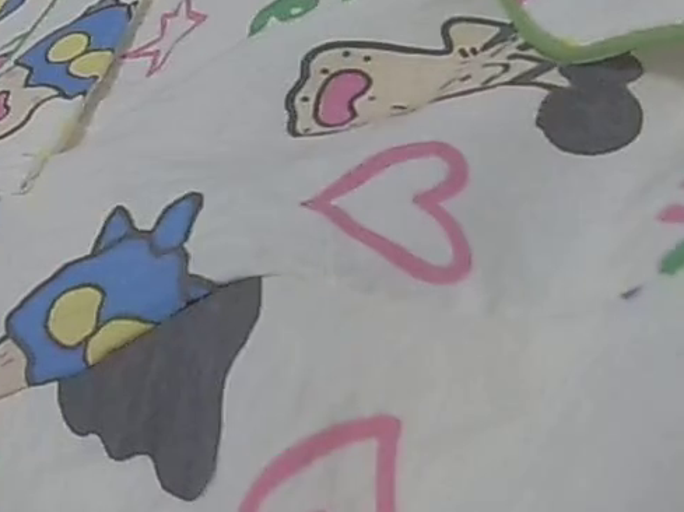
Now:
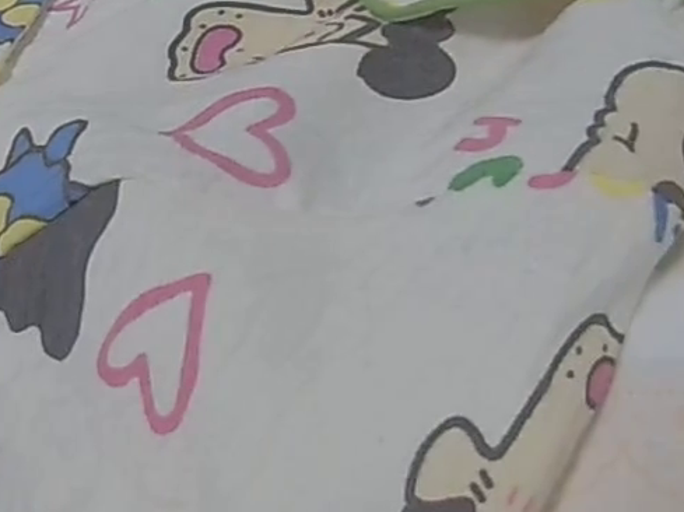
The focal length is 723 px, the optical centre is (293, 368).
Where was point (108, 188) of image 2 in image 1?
[245, 286]
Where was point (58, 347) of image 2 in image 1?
[183, 486]
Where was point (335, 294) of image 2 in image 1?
[561, 421]
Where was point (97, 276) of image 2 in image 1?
[239, 402]
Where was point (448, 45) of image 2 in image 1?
[636, 88]
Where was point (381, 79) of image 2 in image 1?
[563, 130]
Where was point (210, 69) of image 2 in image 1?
[340, 122]
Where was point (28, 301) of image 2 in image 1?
[134, 424]
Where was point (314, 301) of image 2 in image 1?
[534, 431]
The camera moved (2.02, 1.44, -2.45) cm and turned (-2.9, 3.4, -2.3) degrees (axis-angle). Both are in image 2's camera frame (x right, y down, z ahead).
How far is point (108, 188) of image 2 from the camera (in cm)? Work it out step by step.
Match in image 1: (245, 286)
Lens distortion: small
Corrected for the turn = (245, 286) rotated by (2.9, -3.4, 2.3) degrees = (205, 245)
Disparity in x = 205 - 108 = 97 px
Pixels from centre = 205 - 293 = -88 px
Depth = (focal length * move right - pixels from centre * move ahead) / disparity = (723 * 2.02 - (-88) * (-2.45)) / 97 = (1460.46 - 215.6) / 97 = 1244.86 / 97 = 12.8 cm
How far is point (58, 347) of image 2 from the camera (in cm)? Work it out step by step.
Match in image 1: (183, 486)
Lens distortion: small
Corrected for the turn = (183, 486) rotated by (2.9, -3.4, 2.3) degrees = (136, 444)
Disparity in y = 444 - 347 = 97 px
Pixels from centre = 444 - 368 = 76 px
Depth = (focal length * move down - pixels from centre * move ahead) / disparity = (723 * 1.44 - 76 * (-2.45)) / 97 = (1041.12 - (-186.2)) / 97 = 1227.32 / 97 = 12.7 cm
